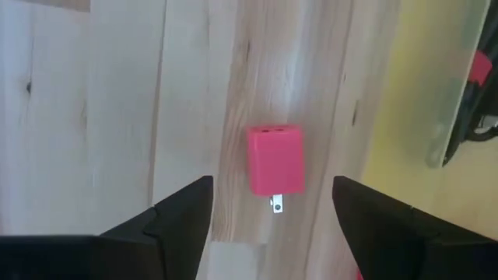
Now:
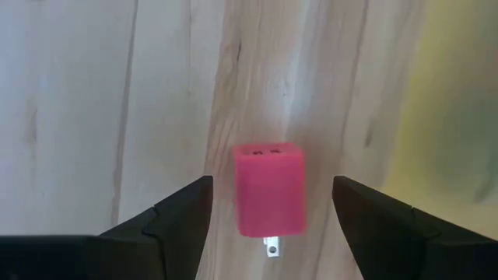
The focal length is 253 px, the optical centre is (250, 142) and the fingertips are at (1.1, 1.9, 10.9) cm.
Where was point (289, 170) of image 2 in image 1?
[291, 143]
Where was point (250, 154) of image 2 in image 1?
[260, 132]
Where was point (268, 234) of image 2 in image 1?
[274, 193]
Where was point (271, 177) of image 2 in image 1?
[277, 149]
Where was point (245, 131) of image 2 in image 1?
[254, 114]
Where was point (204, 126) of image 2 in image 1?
[221, 110]
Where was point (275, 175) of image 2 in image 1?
[280, 147]
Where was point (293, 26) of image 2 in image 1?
[293, 26]
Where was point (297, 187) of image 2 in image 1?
[298, 156]
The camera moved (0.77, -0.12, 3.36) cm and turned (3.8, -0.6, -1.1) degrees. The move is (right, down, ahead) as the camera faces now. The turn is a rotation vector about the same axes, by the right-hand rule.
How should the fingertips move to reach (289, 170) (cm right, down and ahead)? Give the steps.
Same point in image 1: (291, 143)
Lens distortion: small
With the camera's turn undone = (291, 143) rotated by (-3.8, 0.6, 1.1) degrees = (294, 161)
Shift in y = 161 - 170 = -9 px, too small to triangulate
Depth by eye ≈ 11.5 cm
Right of the camera = (x - centre x) × depth / focal length = (289 - 250) × 11.5 / 253 = 1.8 cm
Down from the camera = (y - centre y) × depth / focal length = (170 - 142) × 11.5 / 253 = 1.3 cm
Offset = (right, down, depth) - fingertips = (1.8, 1.3, 11.5) - (1.1, 1.9, 10.9) = (0.7, -0.6, 0.6) cm
Between the fingers? maybe
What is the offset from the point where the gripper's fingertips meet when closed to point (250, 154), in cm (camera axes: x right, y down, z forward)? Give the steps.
Same point in image 1: (260, 132)
Lens distortion: small, but the parallax is too slight for a reliable depth
Depth by eye ≈ 11.7 cm
Right of the camera = (x - centre x) × depth / focal length = (250 - 250) × 11.7 / 253 = 0.0 cm
Down from the camera = (y - centre y) × depth / focal length = (154 - 142) × 11.7 / 253 = 0.6 cm
Offset = (right, down, depth) - fingertips = (0.0, 0.6, 11.7) - (1.1, 1.9, 10.9) = (-1.1, -1.3, 0.8) cm
Between the fingers? maybe
